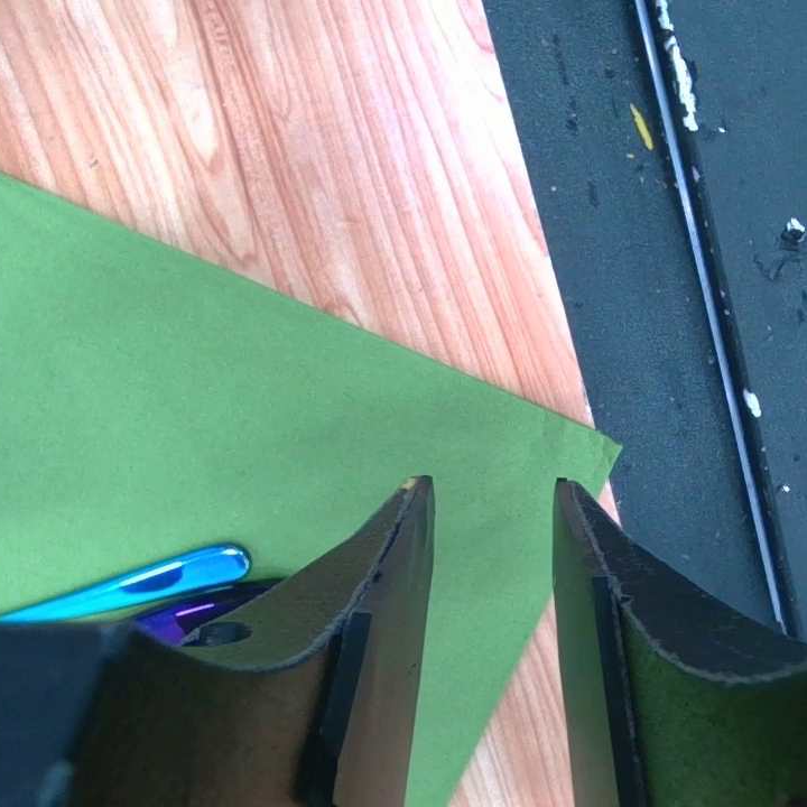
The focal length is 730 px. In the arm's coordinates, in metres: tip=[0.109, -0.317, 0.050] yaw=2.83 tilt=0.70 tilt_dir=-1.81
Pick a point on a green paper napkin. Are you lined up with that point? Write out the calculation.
Green paper napkin: pixel (100, 410)
Where the gripper would land if lowered vertically: (504, 453)
Gap right in the image ≈ -0.108 m
Gap up in the image ≈ 0.009 m
Image right, in the arm's axes = (cos(yaw), sin(yaw)) = (cos(2.83), sin(2.83)) = (-0.952, 0.307)
Image up, in the arm's axes = (-sin(yaw), cos(yaw)) = (-0.307, -0.952)
Move = gap right * image right + gap up * image up = -0.108 * (-0.952, 0.307) + 0.009 * (-0.307, -0.952) = (0.100, -0.042) m
New position = tip + move = (0.109, -0.317) + (0.100, -0.042) = (0.209, -0.359) m
Distance to move = sqrt(0.100^2 + (-0.042)^2) = 0.108 m
Lined up (within 0.02 m)? 0.108 >= 0.02, so no
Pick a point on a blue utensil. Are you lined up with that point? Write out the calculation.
Blue utensil: pixel (210, 567)
Where the gripper would land if lowered vertically: (504, 453)
Gap right in the image ≈ -0.080 m
Gap up in the image ≈ -0.033 m
Image right, in the arm's axes = (cos(yaw), sin(yaw)) = (cos(2.83), sin(2.83)) = (-0.952, 0.307)
Image up, in the arm's axes = (-sin(yaw), cos(yaw)) = (-0.307, -0.952)
Move = gap right * image right + gap up * image up = -0.080 * (-0.952, 0.307) + (-0.033) * (-0.307, -0.952) = (0.086, 0.007) m
New position = tip + move = (0.109, -0.317) + (0.086, 0.007) = (0.195, -0.310) m
Distance to move = sqrt(0.086^2 + 0.007^2) = 0.086 m
Lined up (within 0.02 m)? 0.086 >= 0.02, so no
